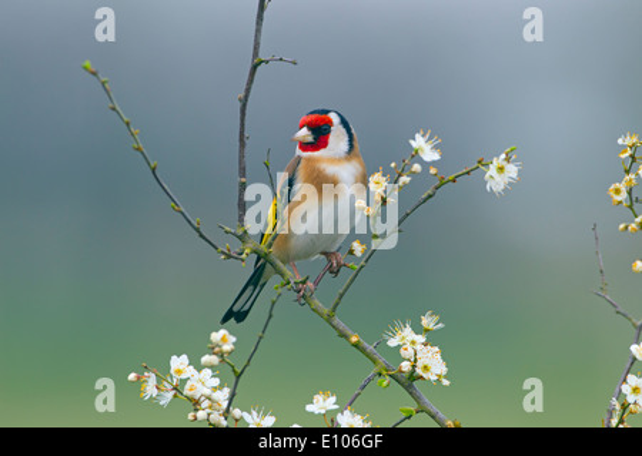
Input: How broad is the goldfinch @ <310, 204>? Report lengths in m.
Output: The estimated width of the goldfinch @ <310, 204> is 0.048m.
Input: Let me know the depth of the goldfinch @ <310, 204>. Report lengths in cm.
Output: The estimated depth of the goldfinch @ <310, 204> from the camera is 64.9cm.
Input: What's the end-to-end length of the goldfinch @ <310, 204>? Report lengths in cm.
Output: At its longest, the goldfinch @ <310, 204> measures roughly 12.9cm.
